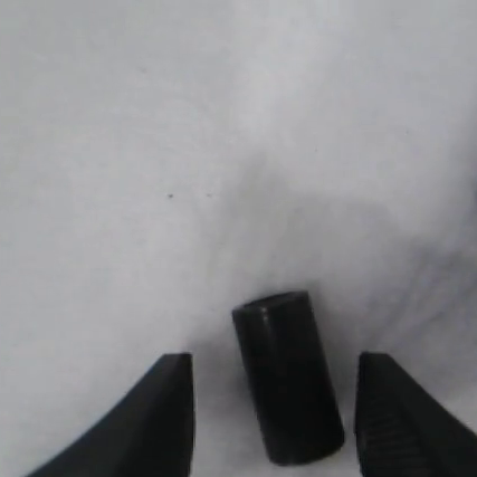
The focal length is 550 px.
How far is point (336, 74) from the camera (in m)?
0.12
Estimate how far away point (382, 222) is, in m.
0.13
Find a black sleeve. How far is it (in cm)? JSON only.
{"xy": [288, 377], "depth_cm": 11.6}
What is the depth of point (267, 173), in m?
0.13
